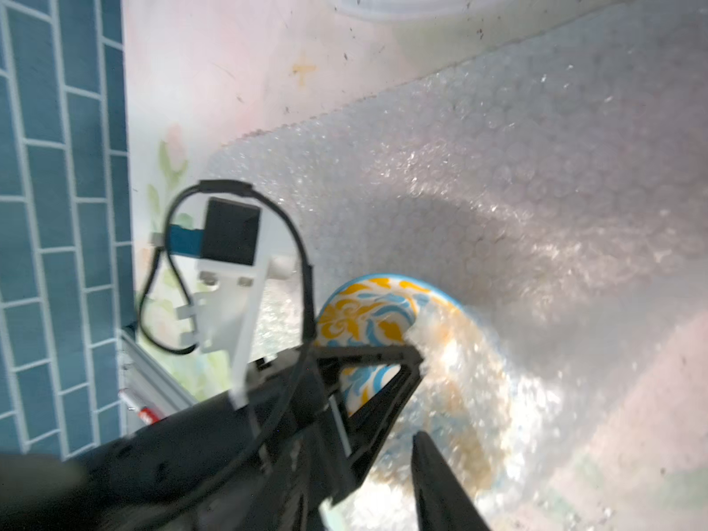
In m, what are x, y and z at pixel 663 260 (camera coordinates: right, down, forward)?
(0.139, -0.002, 0.137)

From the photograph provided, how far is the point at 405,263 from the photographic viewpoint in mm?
201

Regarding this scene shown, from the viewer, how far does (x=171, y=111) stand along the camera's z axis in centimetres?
31.5

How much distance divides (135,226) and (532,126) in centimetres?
46.8

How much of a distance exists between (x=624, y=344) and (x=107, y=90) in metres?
0.575

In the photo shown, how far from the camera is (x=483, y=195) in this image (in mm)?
170

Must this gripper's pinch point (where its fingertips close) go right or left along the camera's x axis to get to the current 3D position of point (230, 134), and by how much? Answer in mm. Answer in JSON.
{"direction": "left", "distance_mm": 112}

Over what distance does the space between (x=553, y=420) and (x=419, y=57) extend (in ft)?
0.687

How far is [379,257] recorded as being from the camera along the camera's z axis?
0.210 m

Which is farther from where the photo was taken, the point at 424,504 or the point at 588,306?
the point at 588,306

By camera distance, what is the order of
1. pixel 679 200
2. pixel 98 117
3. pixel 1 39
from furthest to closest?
1. pixel 98 117
2. pixel 1 39
3. pixel 679 200

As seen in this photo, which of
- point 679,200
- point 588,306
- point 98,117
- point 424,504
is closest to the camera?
point 424,504

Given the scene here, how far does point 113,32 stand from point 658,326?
1.917ft

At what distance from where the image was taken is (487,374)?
0.594 feet

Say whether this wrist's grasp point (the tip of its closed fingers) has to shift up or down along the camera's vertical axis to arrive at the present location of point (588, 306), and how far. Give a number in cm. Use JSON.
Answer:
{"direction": "up", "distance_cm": 3.3}

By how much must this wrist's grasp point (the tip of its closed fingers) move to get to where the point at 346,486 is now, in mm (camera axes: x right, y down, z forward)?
(-2, 35, 29)

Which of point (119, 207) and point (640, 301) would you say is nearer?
point (640, 301)

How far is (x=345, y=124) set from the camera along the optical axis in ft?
0.686

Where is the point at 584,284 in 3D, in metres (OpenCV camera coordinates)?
(0.117, 0.009, 0.153)

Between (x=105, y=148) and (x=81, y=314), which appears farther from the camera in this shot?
(x=81, y=314)

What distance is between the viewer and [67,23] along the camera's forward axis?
13.55 inches

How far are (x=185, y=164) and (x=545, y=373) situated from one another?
1.178 feet

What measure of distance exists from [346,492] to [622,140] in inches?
7.43

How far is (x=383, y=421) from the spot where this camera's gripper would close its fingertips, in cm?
5.6

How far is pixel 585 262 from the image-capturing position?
151 millimetres

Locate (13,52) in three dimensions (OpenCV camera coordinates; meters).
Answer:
(-0.367, -0.213, 0.318)

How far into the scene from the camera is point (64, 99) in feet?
1.187
